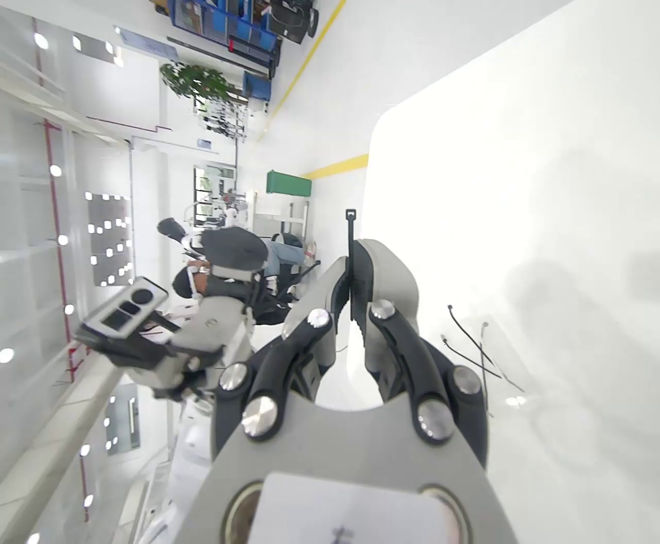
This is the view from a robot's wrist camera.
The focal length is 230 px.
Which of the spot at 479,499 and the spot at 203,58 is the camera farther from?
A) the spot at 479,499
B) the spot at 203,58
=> B
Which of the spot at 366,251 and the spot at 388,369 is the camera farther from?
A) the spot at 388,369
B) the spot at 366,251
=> B
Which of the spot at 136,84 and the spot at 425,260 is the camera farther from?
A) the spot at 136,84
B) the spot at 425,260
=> A
